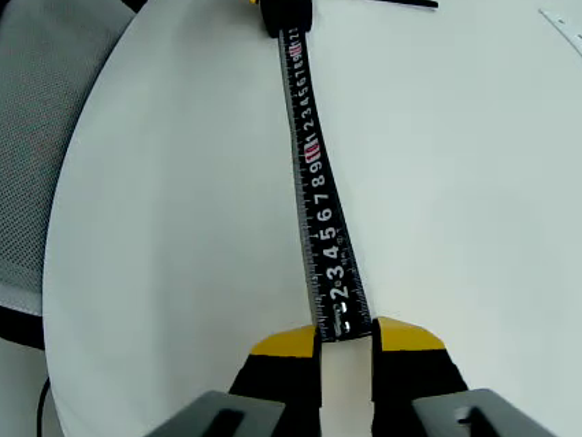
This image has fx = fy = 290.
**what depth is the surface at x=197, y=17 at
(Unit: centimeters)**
roughly 26.9 centimetres

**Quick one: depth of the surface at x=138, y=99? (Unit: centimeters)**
roughly 22.7 centimetres

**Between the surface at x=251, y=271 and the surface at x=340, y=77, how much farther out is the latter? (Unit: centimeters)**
roughly 3.8 centimetres

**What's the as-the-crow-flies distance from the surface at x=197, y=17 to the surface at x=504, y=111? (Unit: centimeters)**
roughly 33.5 centimetres

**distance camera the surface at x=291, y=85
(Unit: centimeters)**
roughly 18.7 centimetres

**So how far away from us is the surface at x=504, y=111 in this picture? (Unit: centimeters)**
roughly 15.7 centimetres

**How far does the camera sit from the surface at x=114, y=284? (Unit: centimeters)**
roughly 16.7 centimetres

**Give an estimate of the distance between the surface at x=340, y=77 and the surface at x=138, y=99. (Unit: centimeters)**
roughly 18.4 centimetres

